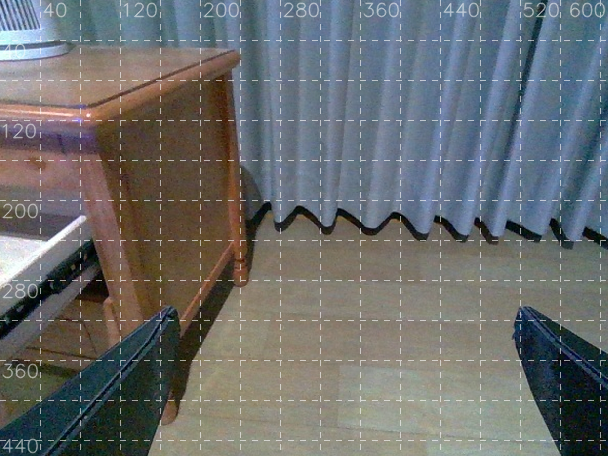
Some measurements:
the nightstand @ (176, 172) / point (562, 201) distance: 100.4 centimetres.
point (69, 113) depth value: 39.2 centimetres.
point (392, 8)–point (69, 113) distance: 68.8 centimetres.
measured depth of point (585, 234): 115.5 centimetres.
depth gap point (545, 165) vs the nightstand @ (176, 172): 44.0 centimetres.
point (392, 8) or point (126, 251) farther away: Point (392, 8).
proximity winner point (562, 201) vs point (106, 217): Point (106, 217).
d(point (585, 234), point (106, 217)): 124.2 centimetres.
